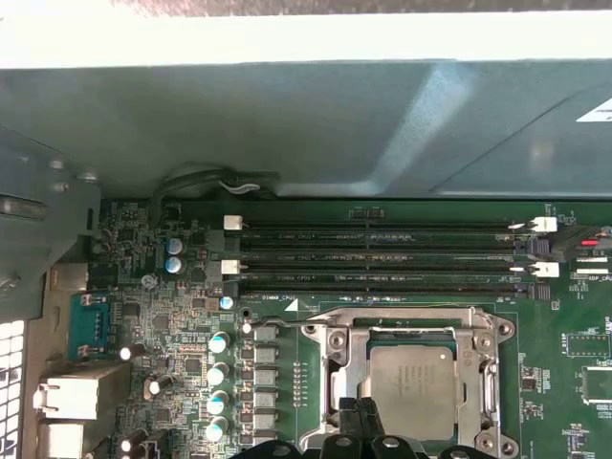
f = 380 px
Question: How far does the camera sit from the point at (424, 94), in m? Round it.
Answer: 0.08 metres

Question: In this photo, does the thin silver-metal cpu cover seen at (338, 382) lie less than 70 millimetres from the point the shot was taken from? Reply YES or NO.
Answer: NO

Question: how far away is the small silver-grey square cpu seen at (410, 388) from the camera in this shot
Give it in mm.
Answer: 173 millimetres

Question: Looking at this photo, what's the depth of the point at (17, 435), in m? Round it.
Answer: 0.15 metres

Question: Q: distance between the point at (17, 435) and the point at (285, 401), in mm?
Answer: 111 millimetres

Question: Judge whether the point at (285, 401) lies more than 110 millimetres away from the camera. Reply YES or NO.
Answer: YES

